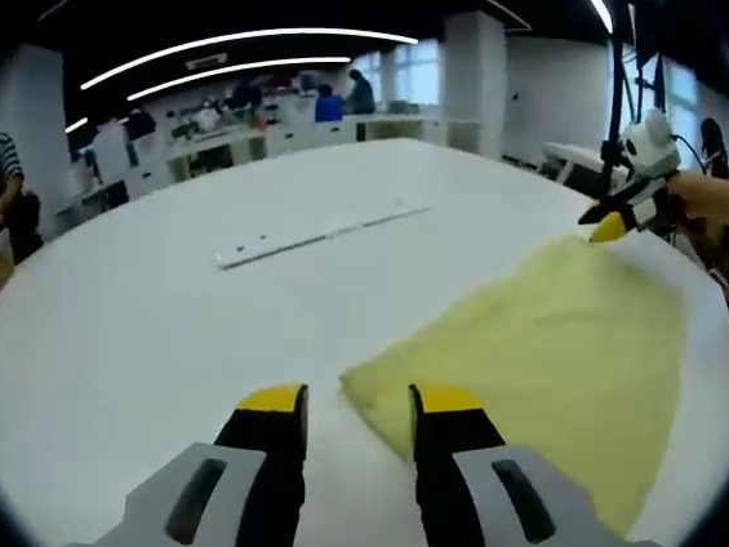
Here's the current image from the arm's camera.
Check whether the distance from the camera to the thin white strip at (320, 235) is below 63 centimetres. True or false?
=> True.
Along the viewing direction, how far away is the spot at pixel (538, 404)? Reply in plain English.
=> From the lens, the spot at pixel (538, 404) is about 13.2 centimetres away.
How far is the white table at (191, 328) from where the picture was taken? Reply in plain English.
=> The depth of the white table at (191, 328) is 20.0 centimetres.
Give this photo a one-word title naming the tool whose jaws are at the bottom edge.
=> Gripper
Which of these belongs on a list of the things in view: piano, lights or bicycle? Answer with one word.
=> Lights
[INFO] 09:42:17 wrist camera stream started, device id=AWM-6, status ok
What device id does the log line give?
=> AWM-6
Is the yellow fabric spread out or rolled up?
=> It is spread out mostly flat.
